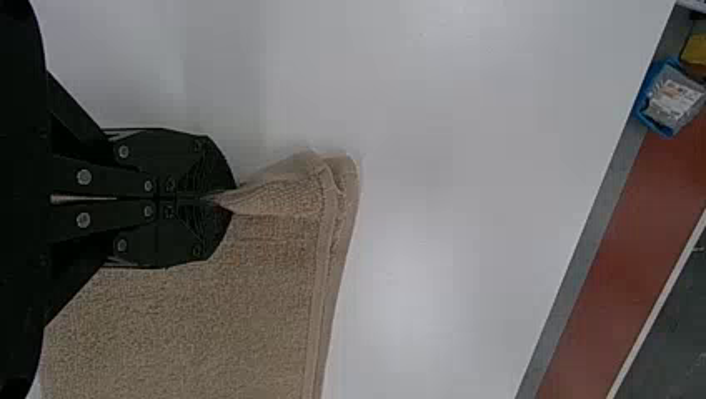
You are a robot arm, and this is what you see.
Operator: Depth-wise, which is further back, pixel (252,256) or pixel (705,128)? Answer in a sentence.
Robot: Pixel (705,128) is further away.
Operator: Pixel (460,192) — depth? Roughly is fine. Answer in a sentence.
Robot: The camera is 27 centimeters from pixel (460,192).
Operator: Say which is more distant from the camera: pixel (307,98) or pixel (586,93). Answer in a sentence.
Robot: Pixel (586,93) is the more distant one.
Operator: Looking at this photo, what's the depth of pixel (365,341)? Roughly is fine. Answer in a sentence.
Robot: It's roughly 29 centimeters from the lens.
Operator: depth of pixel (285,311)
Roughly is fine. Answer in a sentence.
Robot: I'd estimate 25 centimeters.
